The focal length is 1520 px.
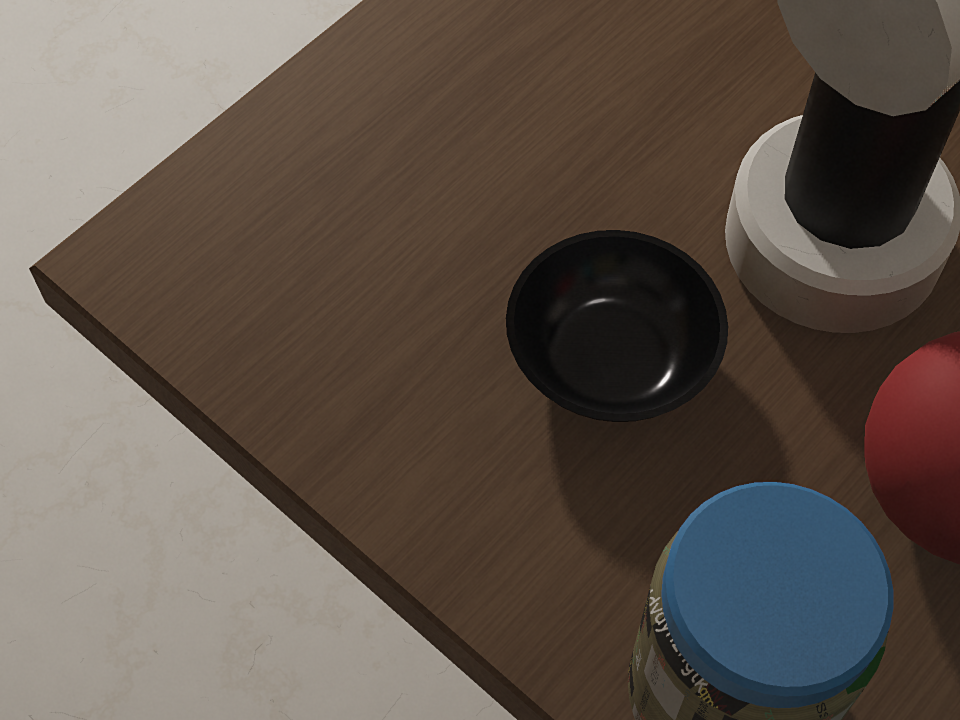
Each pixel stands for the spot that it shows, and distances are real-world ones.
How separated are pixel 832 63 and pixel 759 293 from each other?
0.411ft

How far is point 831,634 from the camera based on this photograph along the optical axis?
16.42 inches

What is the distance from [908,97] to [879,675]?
7.67 inches

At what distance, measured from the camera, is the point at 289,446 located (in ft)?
1.833

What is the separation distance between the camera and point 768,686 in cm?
41.0

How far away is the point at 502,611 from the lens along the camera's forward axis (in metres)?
0.527

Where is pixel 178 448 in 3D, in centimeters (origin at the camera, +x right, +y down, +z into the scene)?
(-25.6, 7.5, 129.5)

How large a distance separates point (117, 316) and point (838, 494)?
0.279 meters

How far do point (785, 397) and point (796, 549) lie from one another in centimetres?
14.7

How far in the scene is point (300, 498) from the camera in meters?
0.549

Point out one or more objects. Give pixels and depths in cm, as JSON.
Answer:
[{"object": "bowl", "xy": [617, 325], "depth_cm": 57.9}]

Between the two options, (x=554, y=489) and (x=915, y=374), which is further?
(x=554, y=489)

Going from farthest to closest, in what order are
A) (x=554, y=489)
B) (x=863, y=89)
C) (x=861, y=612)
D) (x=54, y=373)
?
(x=54, y=373)
(x=554, y=489)
(x=863, y=89)
(x=861, y=612)

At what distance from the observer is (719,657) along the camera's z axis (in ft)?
1.358

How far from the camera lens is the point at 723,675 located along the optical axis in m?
0.413

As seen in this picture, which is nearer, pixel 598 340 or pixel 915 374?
pixel 915 374

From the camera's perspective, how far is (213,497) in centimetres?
127.3

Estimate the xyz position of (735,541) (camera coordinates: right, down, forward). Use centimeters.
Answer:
(7.2, 5.1, 43.1)
